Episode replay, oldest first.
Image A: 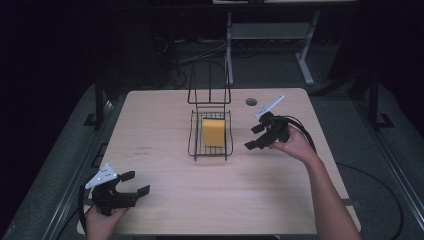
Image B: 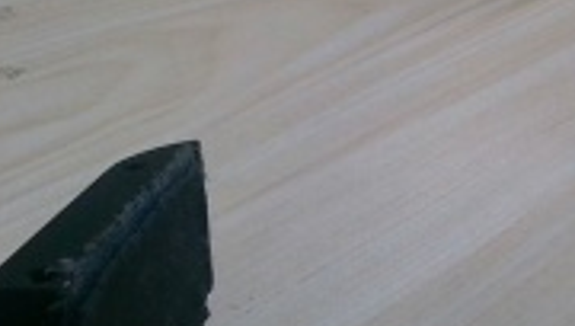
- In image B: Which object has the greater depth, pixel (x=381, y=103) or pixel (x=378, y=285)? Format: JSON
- {"estimate": "pixel (x=381, y=103)"}
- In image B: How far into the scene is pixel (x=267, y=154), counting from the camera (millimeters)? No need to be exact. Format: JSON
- {"estimate_mm": 200}
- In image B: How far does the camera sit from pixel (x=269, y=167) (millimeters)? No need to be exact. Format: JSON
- {"estimate_mm": 198}
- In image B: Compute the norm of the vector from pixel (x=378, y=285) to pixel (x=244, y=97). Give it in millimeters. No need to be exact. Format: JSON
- {"estimate_mm": 73}
